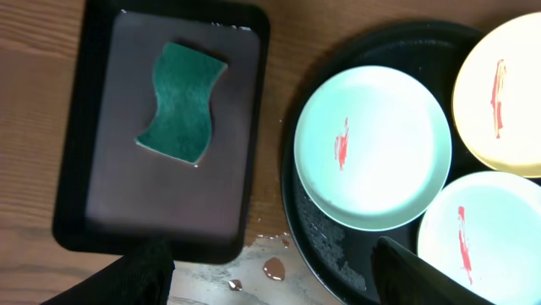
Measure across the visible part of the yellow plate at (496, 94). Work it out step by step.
True size ≈ 16.1 cm
Edges: (496, 29), (496, 169)
Apparent size = 169 - 29 = 140 px
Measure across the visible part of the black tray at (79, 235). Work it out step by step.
True size ≈ 18.8 cm
Edges: (69, 116), (255, 139)
Apparent size = √((255 - 69)² + (139 - 116)²) = 187 px
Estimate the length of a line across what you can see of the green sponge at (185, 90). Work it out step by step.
True size ≈ 11.2 cm
Edges: (169, 155), (195, 51)
Apparent size = √((195 - 169)² + (155 - 51)²) = 107 px
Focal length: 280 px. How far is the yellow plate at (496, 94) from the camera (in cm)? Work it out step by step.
Depth = focal length × true size / apparent size = 280 × 16.1 / 140 = 32.2 cm
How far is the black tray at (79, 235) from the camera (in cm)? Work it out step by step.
Depth = focal length × true size / apparent size = 280 × 18.8 / 187 = 28.1 cm
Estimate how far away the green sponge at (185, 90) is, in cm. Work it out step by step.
Depth = focal length × true size / apparent size = 280 × 11.2 / 107 = 29.3 cm
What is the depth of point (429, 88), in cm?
33.6
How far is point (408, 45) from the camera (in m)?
0.333
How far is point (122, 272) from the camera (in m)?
0.068
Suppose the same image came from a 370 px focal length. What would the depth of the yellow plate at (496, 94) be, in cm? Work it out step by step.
Depth = focal length × true size / apparent size = 370 × 16.1 / 140 = 42.6 cm
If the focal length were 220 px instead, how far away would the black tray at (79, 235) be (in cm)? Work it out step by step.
Depth = focal length × true size / apparent size = 220 × 18.8 / 187 = 22.1 cm
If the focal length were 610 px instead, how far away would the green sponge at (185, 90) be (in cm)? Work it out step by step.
Depth = focal length × true size / apparent size = 610 × 11.2 / 107 = 63.9 cm
